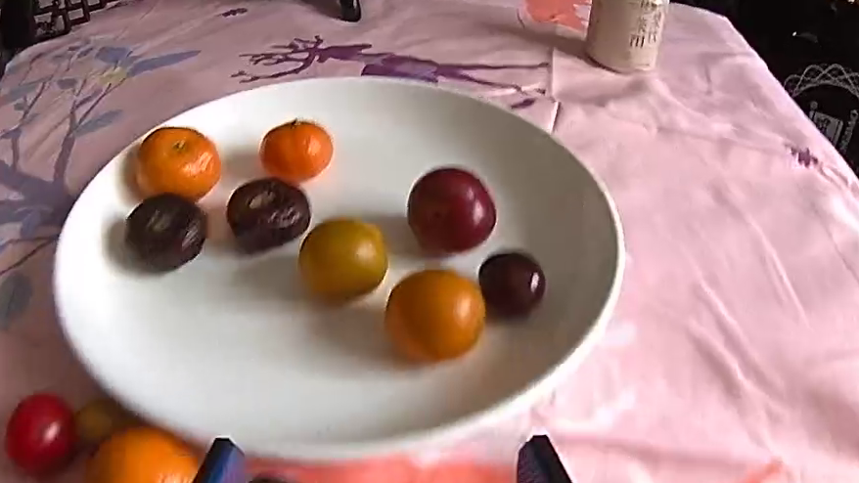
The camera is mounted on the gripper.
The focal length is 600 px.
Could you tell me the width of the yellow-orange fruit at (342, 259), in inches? Something like 1.4in.
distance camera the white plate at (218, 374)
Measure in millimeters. About 232mm.
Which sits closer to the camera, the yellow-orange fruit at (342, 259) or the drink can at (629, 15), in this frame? The yellow-orange fruit is closer.
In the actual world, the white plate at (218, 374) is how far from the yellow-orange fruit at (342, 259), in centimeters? approx 6.8cm
